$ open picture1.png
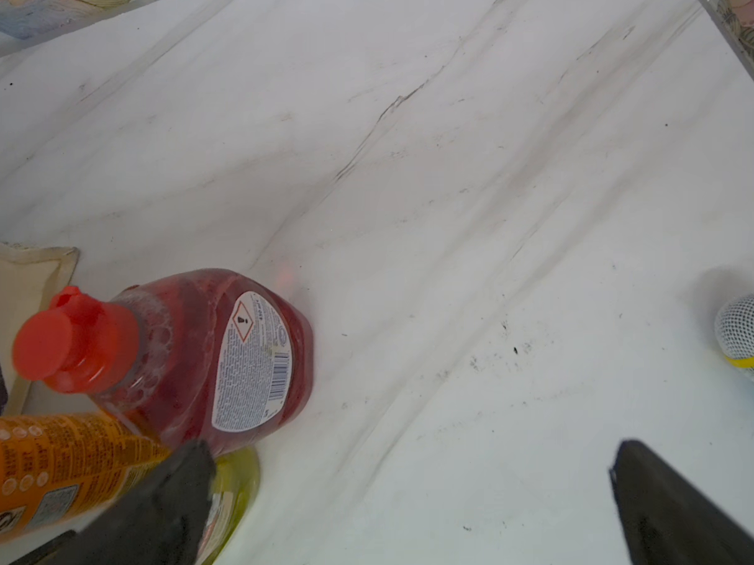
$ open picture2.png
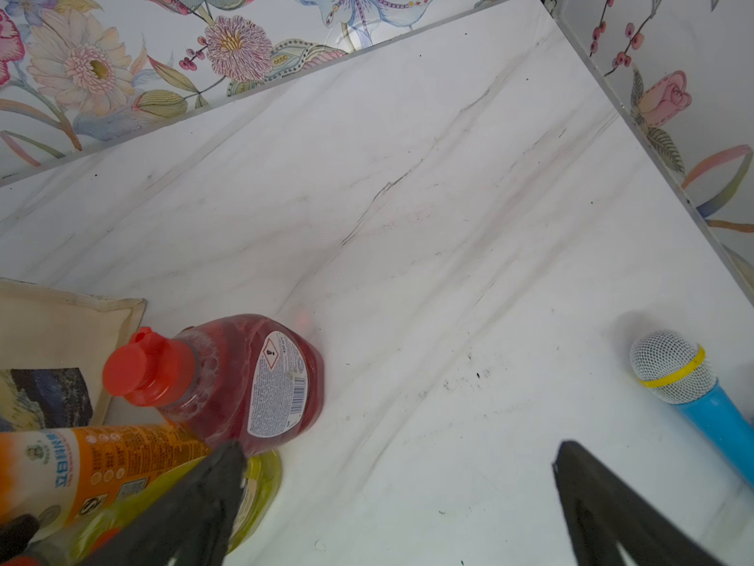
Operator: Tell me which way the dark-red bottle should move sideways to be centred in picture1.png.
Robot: Right.
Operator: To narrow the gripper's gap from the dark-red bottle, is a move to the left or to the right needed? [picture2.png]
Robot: Left.
